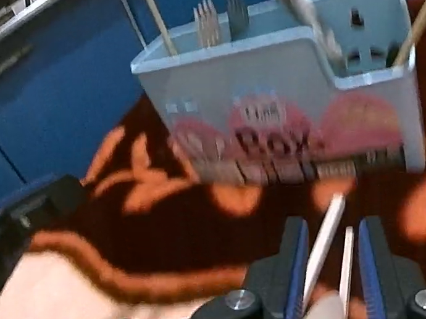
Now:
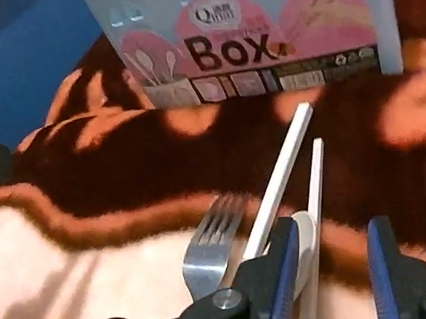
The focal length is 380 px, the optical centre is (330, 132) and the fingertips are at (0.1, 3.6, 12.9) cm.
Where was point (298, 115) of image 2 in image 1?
[333, 206]
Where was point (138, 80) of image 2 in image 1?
[185, 153]
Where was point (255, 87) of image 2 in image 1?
[295, 174]
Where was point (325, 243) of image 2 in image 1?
[352, 318]
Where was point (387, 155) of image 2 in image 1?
[406, 247]
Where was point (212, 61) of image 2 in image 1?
[258, 150]
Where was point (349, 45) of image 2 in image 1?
[378, 143]
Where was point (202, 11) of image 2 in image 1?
[252, 108]
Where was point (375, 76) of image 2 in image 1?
[400, 172]
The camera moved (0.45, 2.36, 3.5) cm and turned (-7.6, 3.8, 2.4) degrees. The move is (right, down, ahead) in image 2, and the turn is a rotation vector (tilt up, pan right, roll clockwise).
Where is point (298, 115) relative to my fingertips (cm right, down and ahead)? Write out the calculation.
Match in image 1: (333, 206)
Lens distortion: small
Without the rotation = (333, 206) rotated by (7.6, -3.8, -2.4) degrees = (310, 155)
Shift in y = 155 − 115 = 40 px
Pixels from centre = 155 − 132 = 23 px
Depth = (focal length × move down − pixels from centre × move ahead) ÷ shift = (380 × 2.36 − 23 × 3.5) ÷ 40 = (896.8 − 80.5) ÷ 40 = 816.3 ÷ 40 = 20.4 cm
Right of the camera = (x − centre x) × depth ÷ focal length = (298 − 330) × 20.4 ÷ 380 = -1.7 cm
Down from the camera = (y − centre y) × depth ÷ focal length = (115 − 132) × 20.4 ÷ 380 = -0.9 cm
Offset = (right, down, depth) − fingertips = (-1.7, -0.9, 20.4) − (0.1, 3.6, 12.9) = (-1.8, -4.5, 7.5) cm
Between the fingers? no
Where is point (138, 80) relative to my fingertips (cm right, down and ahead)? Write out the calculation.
Match in image 1: (185, 153)
Lens distortion: too large to triangulate
Depth by eye ≈ 24.1 cm
Right of the camera ≈ -13.5 cm
Down from the camera ≈ -3.6 cm
Offset = (right, down, depth) − fingertips = (-13.5, -3.6, 24.1) − (0.1, 3.6, 12.9) = (-13.6, -7.2, 11.2) cm
Between the fingers? no
